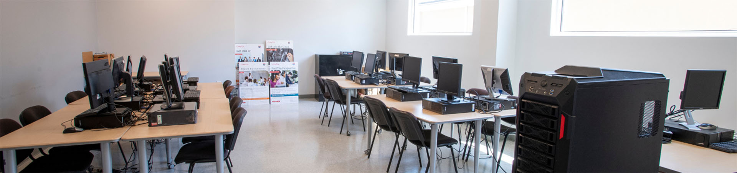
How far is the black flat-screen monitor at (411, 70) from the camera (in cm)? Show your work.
Edges: (416, 56), (412, 88)
Real size ≈ 36.9 cm
Size in the image = √((416 - 412)² + (88 - 56)²) = 32 px
Focal length ≈ 390 px
Depth = focal length · real size / size in the image = 390 · 36.9 / 32 = 449.7 cm
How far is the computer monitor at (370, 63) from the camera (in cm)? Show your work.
Edges: (372, 53), (368, 74)
Real size ≈ 34.0 cm
Size in the image = √((372 - 368)² + (74 - 53)²) = 21 px
Depth = focal length · real size / size in the image = 390 · 34.0 / 21 = 631.4 cm
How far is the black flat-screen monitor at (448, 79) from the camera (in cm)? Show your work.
Edges: (450, 62), (450, 102)
Real size ≈ 37.9 cm
Size in the image = 102 - 62 = 40 px
Depth = focal length · real size / size in the image = 390 · 37.9 / 40 = 369.5 cm
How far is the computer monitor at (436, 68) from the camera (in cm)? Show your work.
Edges: (432, 62), (458, 62)
Real size ≈ 32.1 cm
Size in the image = 458 - 432 = 26 px
Depth = focal length · real size / size in the image = 390 · 32.1 / 26 = 481.5 cm
